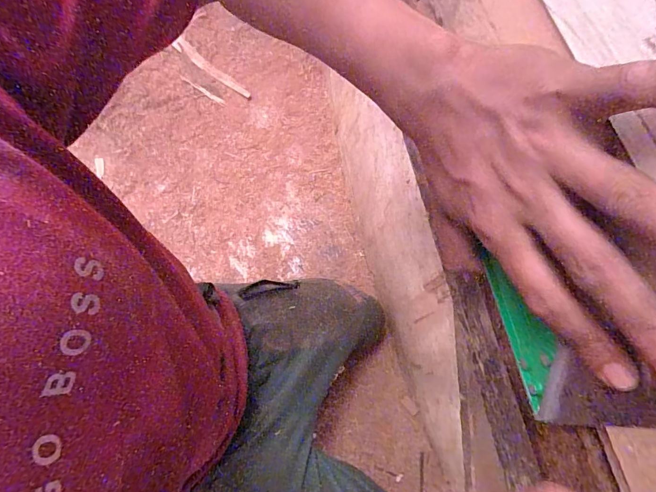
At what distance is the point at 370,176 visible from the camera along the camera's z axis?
81.9cm

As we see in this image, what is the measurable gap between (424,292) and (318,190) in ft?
1.555

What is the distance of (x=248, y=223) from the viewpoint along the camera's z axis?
0.961 m

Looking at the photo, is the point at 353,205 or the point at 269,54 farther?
the point at 269,54

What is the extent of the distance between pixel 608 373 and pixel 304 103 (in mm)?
1067

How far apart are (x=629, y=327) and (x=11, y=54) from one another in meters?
0.377

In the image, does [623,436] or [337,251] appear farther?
[337,251]

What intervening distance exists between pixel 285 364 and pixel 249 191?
1.715ft

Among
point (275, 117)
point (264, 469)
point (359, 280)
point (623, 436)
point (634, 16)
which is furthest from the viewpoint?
point (275, 117)

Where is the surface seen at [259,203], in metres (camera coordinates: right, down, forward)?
(-0.180, -0.112, 0.986)

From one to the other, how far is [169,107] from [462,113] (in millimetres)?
1047

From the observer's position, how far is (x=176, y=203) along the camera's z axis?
0.954 metres

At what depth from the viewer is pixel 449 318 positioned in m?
0.590

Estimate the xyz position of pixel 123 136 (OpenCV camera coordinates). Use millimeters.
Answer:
(-542, -290, 996)

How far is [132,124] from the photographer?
1.012m

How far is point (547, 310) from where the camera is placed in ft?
0.556

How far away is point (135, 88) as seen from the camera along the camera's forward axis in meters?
1.048

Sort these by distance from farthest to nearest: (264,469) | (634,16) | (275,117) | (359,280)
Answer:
(275,117)
(359,280)
(264,469)
(634,16)

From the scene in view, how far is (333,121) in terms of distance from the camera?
1.077 m

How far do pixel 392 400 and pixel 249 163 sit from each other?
694 millimetres

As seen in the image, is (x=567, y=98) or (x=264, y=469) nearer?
(x=567, y=98)

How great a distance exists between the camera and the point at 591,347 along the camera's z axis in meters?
0.164

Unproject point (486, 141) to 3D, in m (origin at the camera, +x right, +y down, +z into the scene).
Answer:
(0.078, -0.051, 0.185)
